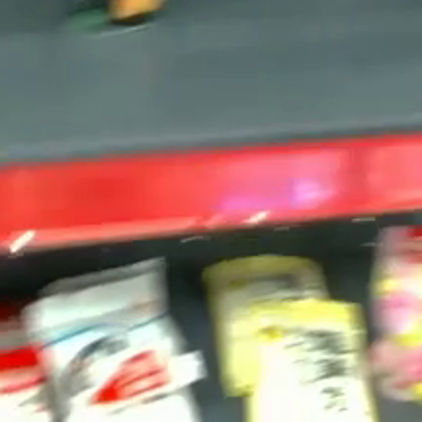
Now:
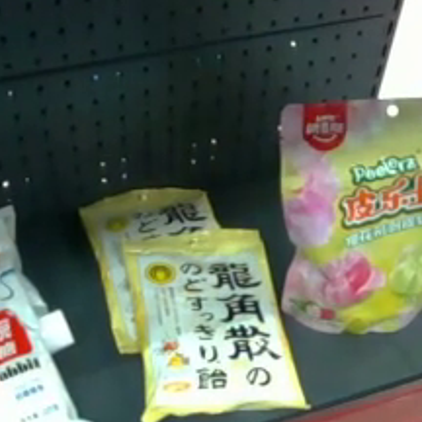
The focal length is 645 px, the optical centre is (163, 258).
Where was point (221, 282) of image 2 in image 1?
[319, 346]
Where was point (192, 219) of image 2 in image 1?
[303, 288]
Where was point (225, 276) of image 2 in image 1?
[322, 342]
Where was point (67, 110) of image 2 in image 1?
hidden
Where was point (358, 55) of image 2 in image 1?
out of view
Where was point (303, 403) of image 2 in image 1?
out of view
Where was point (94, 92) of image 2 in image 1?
hidden
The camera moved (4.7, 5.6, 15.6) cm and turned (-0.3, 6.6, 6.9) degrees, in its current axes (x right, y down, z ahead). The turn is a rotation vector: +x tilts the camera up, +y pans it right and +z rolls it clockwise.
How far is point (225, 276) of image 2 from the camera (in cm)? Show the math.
Same point in image 1: (322, 342)
Lens distortion: small
Without the rotation = (322, 342) rotated by (0.3, -6.6, -6.9) degrees = (254, 322)
Shift in y = 322 - 276 = 46 px
Pixels from centre = 322 - 258 = 64 px
Depth = (focal length · move down - pixels from centre · move ahead) / shift = (645 · 5.6 - 64 · 15.6) / 46 = (3612 - 998.4) / 46 = 2613.6 / 46 = 56.8 cm
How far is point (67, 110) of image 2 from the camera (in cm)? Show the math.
Same point in image 1: hidden, so can't triangulate
Depth by eye ≈ 58.1 cm
